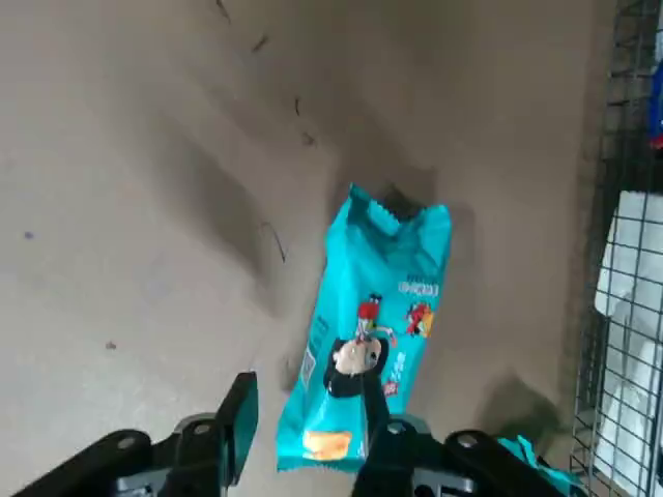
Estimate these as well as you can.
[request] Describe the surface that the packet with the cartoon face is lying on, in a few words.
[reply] a plain, pale beige-grey surface
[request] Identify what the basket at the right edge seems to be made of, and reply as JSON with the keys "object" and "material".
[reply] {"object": "basket", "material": "metal wire"}
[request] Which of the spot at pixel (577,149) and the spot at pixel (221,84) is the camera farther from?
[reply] I'd go with the spot at pixel (577,149).
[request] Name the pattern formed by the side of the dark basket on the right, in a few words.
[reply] a grid of crossing lines
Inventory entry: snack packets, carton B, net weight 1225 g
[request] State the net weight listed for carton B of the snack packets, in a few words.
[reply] 1225 g
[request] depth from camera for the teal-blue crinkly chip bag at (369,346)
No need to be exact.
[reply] 0.17 meters from the camera.
